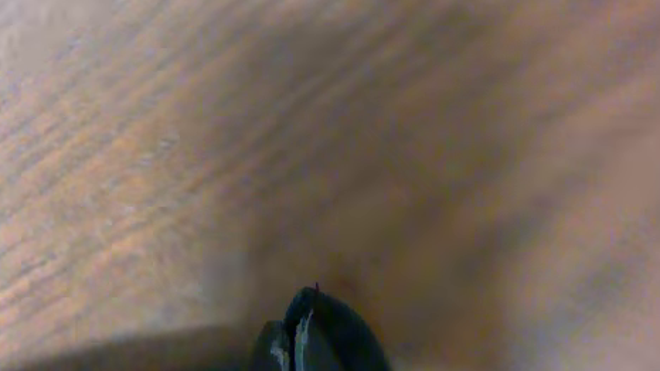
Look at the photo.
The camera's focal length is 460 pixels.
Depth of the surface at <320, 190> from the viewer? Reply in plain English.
The surface at <320, 190> sits about 11.6 centimetres away.
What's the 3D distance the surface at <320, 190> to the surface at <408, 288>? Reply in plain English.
They're about 3.2 centimetres apart.
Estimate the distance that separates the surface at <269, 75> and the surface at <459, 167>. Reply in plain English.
The distance is about 5.3 centimetres.
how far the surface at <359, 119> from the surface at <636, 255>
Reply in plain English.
The distance is about 6.8 centimetres.
